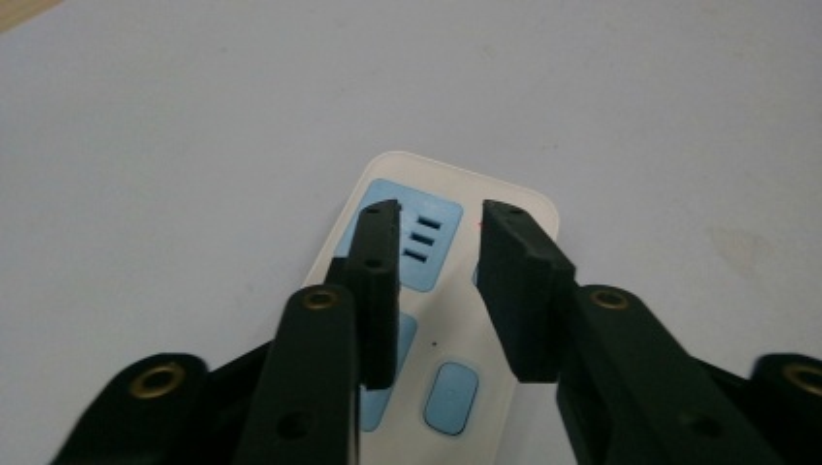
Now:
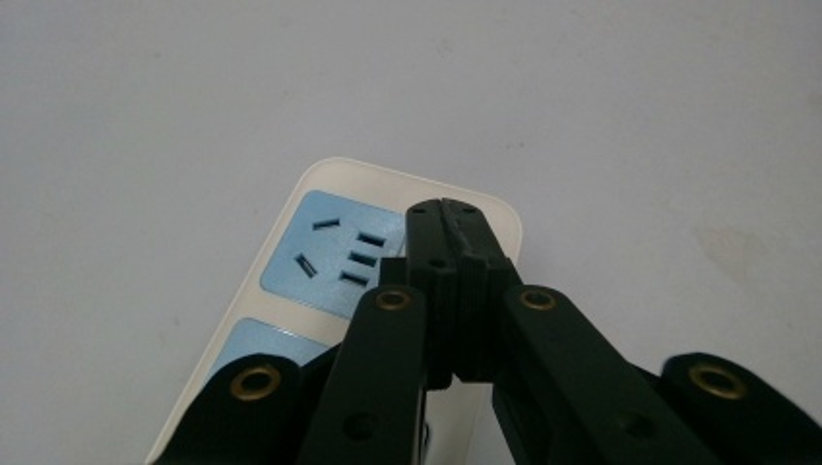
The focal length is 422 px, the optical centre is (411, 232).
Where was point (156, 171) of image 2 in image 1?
[226, 155]
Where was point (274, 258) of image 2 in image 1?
[345, 235]
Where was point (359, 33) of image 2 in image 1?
[408, 37]
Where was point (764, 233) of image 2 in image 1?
[771, 235]
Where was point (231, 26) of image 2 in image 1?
[290, 24]
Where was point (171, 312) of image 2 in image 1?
[244, 280]
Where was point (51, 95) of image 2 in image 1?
[129, 82]
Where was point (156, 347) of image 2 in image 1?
[231, 309]
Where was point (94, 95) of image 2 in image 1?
[167, 84]
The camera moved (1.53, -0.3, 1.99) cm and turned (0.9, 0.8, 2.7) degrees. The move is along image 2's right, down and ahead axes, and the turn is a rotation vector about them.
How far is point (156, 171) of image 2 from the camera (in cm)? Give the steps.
In image 1: (226, 155)
Lens distortion: small
With the camera's turn undone = (226, 155) rotated by (-0.9, -0.8, -2.7) degrees = (216, 170)
Parallax in x = 216 - 156 = 60 px
Pixels from centre = 216 - 411 = -195 px
Depth = (focal length × move right - pixels from centre × move ahead) / parallax = (422 × 1.53 - (-195) × 1.99) / 60 = (645.66 - (-388.05)) / 60 = 1033.71 / 60 = 17.2 cm
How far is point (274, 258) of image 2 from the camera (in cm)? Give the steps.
In image 1: (345, 235)
Lens distortion: small
With the camera's turn undone = (345, 235) rotated by (-0.9, -0.8, -2.7) degrees = (339, 245)
Parallax in x = 339 - 274 = 65 px
Pixels from centre = 339 - 411 = -72 px
Depth = (focal length × move right - pixels from centre × move ahead) / parallax = (422 × 1.53 - (-72) × 1.99) / 65 = (645.66 - (-143.28)) / 65 = 788.94 / 65 = 12.1 cm
